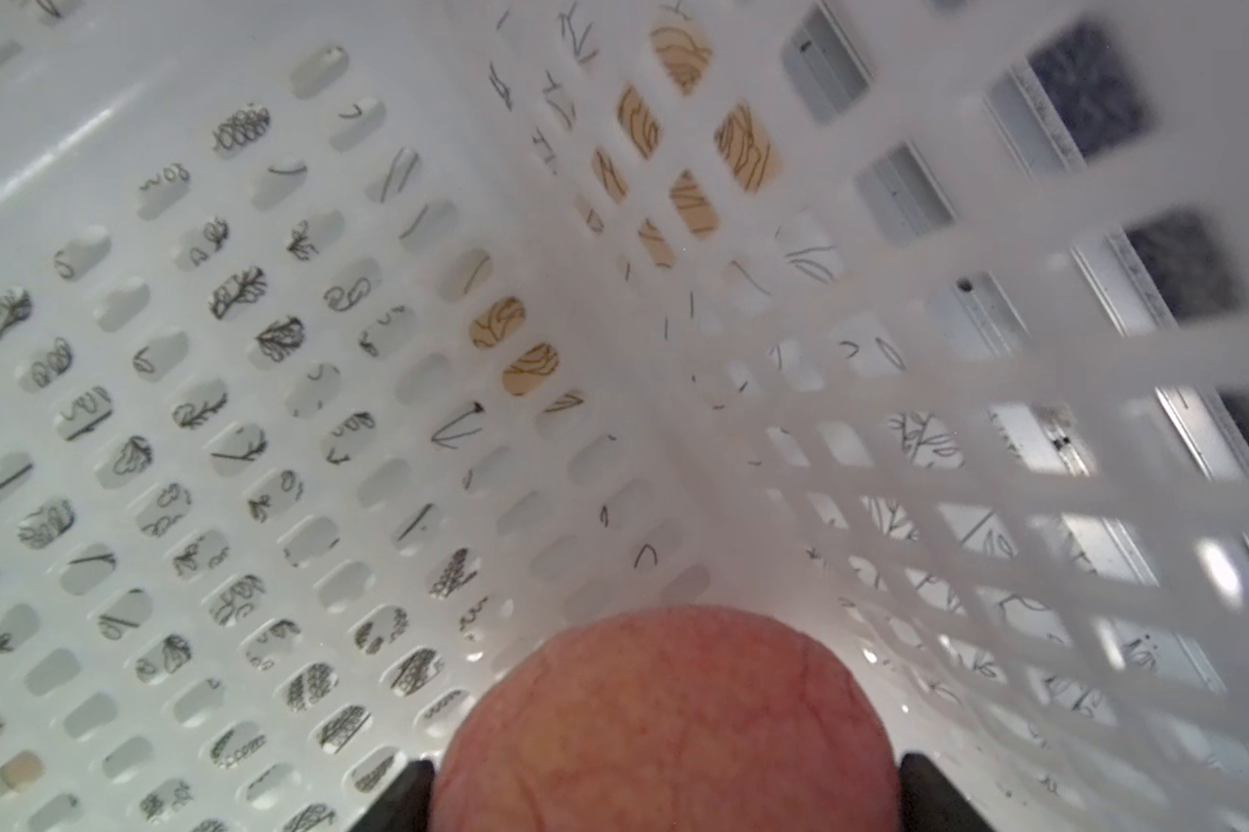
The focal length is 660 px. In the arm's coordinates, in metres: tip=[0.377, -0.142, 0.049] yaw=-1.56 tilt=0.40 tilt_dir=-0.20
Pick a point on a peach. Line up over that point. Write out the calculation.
Peach: at (668, 823)
Going straight down, the gripper lands at: (663, 794)
Error right in the picture ≈ -0.001 m
Error up in the picture ≈ 0.009 m (as if seen from straight overhead; perspective puts the point's pixel below the landing spot)
Picture right, in the arm's axes = (cos(yaw), sin(yaw)) = (cos(-1.56), sin(-1.56)) = (0.011, -1.000)
Picture up, in the arm's axes = (-sin(yaw), cos(yaw)) = (1.000, 0.011)
Move = error right * picture right + error up * picture up = -0.001 * (0.011, -1.000) + 0.009 * (1.000, 0.011) = (0.009, 0.001) m
Goal = tip + move = (0.377, -0.142) + (0.009, 0.001) = (0.386, -0.141) m
Length of the move = sqrt(0.009^2 + 0.001^2) = 0.009 m
Lined up before the move (within 0.02 m)? 0.009 < 0.02, so yes
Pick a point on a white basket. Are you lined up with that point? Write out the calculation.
White basket: at (120, 339)
Going straight down, the gripper lands at: (663, 794)
Error right in the picture ≈ -0.089 m
Error up in the picture ≈ 0.062 m
Picture right, in the arm's axes = (cos(yaw), sin(yaw)) = (cos(-1.56), sin(-1.56)) = (0.011, -1.000)
Picture up, in the arm's axes = (-sin(yaw), cos(yaw)) = (1.000, 0.011)
Move = error right * picture right + error up * picture up = -0.089 * (0.011, -1.000) + 0.062 * (1.000, 0.011) = (0.061, 0.090) m
Goal = tip + move = (0.377, -0.142) + (0.061, 0.090) = (0.438, -0.052) m
Length of the move = sqrt(0.061^2 + 0.090^2) = 0.109 m
Lined up (within 0.02 m)? 0.109 >= 0.02, so no
